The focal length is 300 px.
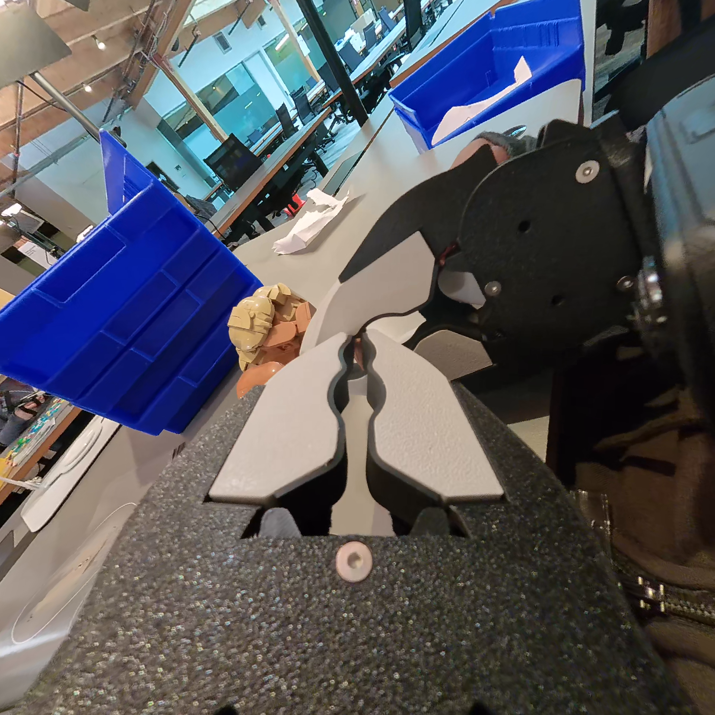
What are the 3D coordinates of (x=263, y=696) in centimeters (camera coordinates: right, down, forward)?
(-1.2, 4.2, 3.7)

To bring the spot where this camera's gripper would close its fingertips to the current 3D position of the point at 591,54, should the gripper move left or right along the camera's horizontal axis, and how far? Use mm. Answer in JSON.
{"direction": "right", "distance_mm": 387}

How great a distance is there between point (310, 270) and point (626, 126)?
3.444ft

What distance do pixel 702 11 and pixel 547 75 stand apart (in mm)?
1140

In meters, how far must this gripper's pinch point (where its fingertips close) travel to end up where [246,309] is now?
0.132

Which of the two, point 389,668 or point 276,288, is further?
point 276,288

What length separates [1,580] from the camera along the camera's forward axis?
0.377 metres

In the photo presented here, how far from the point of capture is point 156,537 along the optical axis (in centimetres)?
5.7

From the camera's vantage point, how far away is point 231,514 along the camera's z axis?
0.061 metres

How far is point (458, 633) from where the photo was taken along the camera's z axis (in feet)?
0.139

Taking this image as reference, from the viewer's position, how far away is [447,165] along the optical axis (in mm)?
374

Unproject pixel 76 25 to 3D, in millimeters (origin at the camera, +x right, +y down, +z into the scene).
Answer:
(-4067, -4806, 4342)

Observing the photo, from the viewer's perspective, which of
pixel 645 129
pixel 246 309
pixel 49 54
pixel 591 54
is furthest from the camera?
pixel 49 54

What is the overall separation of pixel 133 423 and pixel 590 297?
1.211 feet

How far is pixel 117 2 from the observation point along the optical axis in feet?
15.252

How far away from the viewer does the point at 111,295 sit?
10.68 inches

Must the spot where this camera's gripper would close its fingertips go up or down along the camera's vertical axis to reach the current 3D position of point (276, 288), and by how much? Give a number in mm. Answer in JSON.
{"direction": "up", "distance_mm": 49}

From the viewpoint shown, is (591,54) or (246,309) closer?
(246,309)

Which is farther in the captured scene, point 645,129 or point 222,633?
point 645,129

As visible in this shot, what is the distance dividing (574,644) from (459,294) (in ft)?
0.406

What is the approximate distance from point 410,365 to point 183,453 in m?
0.071

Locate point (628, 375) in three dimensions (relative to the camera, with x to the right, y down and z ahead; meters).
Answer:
(0.122, 0.008, 0.135)

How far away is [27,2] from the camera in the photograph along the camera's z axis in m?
0.535

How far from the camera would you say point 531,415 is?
0.487ft

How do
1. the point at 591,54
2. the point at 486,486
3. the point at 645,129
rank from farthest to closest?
the point at 591,54 > the point at 645,129 > the point at 486,486

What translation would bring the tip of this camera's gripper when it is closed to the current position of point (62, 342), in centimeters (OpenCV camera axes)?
(-25.1, -0.3, 11.3)

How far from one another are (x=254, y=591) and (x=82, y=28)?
25.177 feet
